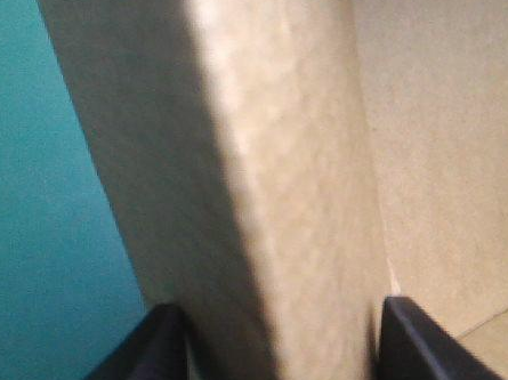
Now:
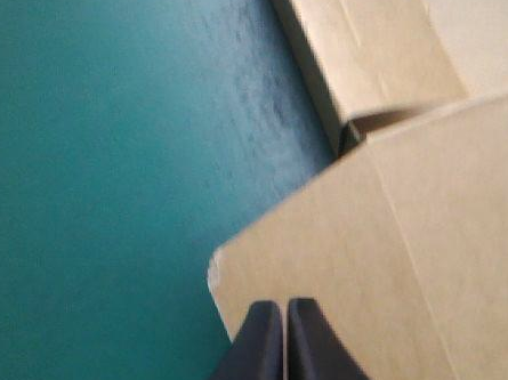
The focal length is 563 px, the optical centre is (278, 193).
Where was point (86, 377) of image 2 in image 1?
out of view
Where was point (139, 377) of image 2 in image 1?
out of view
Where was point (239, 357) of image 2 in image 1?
on the gripper
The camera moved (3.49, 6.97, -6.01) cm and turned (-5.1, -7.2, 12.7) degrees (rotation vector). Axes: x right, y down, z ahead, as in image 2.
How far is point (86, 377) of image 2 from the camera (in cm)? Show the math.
Match in image 1: out of view, so can't triangulate
Depth ≈ 34.1 cm
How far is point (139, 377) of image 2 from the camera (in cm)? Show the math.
Match in image 1: out of view, so can't triangulate
Depth ≈ 34.0 cm
